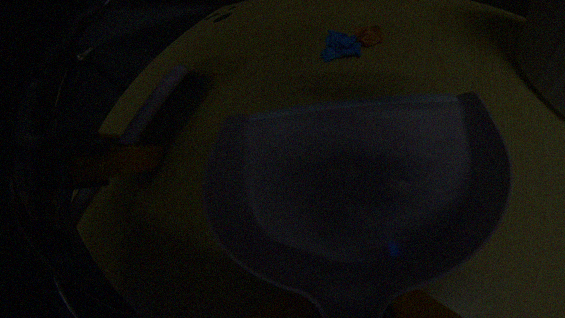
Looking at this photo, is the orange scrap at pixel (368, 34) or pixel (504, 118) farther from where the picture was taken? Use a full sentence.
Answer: Given the orange scrap at pixel (368, 34) and pixel (504, 118), the farther one from the lens is the orange scrap at pixel (368, 34).
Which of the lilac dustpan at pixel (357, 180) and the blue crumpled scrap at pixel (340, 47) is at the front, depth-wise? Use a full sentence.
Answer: From the camera's viewpoint, the closer of the lilac dustpan at pixel (357, 180) and the blue crumpled scrap at pixel (340, 47) is the lilac dustpan.
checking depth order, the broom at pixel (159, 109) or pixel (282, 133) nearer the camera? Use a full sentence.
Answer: Checking the broom at pixel (159, 109) against pixel (282, 133), the one with less depth is pixel (282, 133).
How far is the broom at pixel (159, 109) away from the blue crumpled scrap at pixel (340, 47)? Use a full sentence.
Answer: Going straight from the broom at pixel (159, 109) to the blue crumpled scrap at pixel (340, 47) covers 230 mm.
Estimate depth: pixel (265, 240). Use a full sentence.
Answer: Seen from the camera, pixel (265, 240) lies at a depth of 149 mm.
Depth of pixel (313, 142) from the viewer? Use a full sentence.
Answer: The distance from the camera to pixel (313, 142) comes out to 172 mm.
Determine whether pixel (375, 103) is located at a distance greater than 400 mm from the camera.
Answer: No.
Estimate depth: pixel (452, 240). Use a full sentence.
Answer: Relative to the camera, pixel (452, 240) sits at a depth of 96 mm.
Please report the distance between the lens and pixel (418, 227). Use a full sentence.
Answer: From where the picture was taken, pixel (418, 227) is about 119 mm away.
